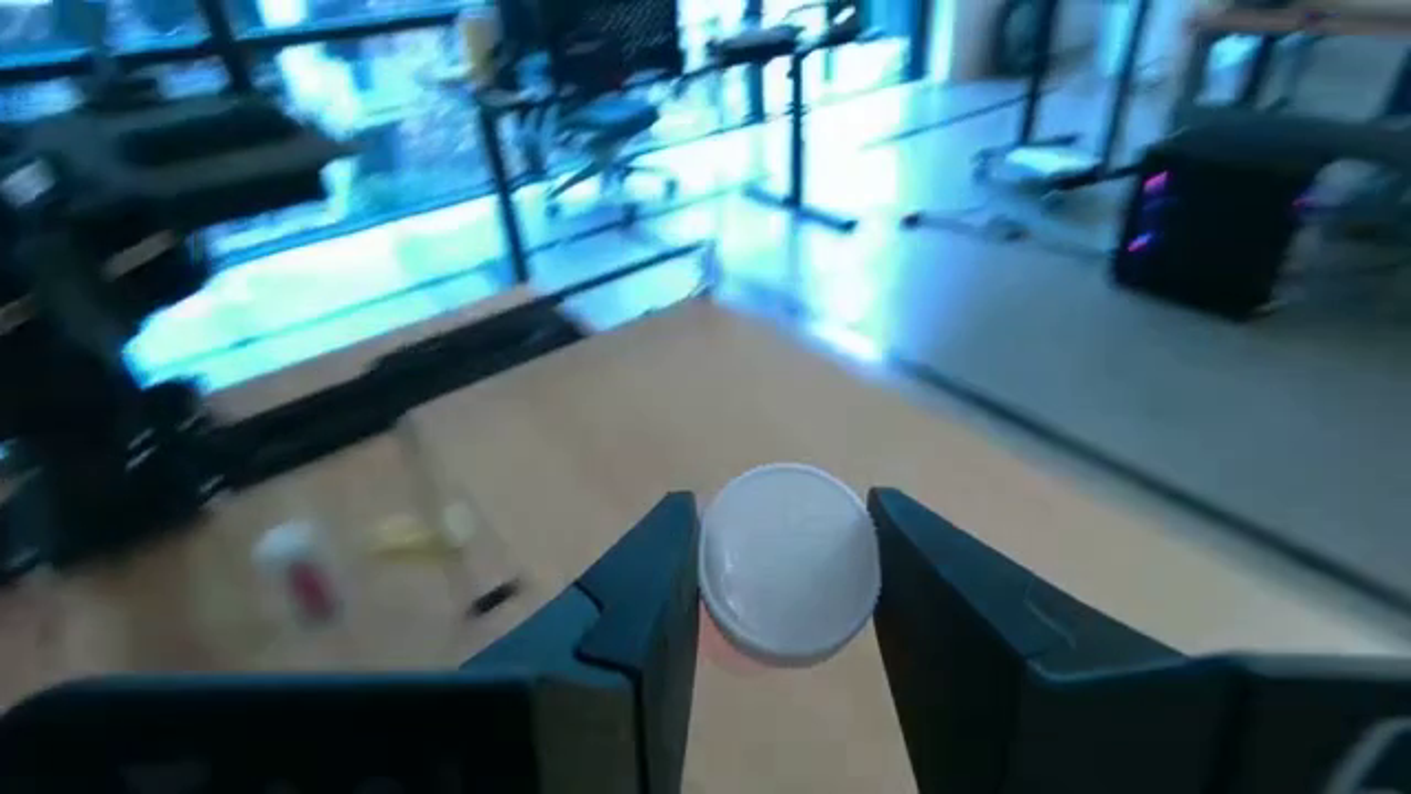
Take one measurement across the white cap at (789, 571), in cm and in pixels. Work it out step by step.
Actual span ≈ 2.7 cm
Edge pixels: (789, 464), (789, 664)
Apparent span = 664 − 464 = 200 px
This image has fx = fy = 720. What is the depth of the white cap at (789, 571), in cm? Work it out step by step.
Distance from the camera = focal length × actual span ÷ apparent span = 720 × 2.7 ÷ 200 = 9.7 cm
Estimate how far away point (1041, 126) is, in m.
3.746
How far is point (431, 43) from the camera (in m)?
3.022
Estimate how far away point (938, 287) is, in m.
2.646
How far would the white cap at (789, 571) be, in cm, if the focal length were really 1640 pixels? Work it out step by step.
Distance from the camera = focal length × actual span ÷ apparent span = 1640 × 2.7 ÷ 200 = 22.1 cm
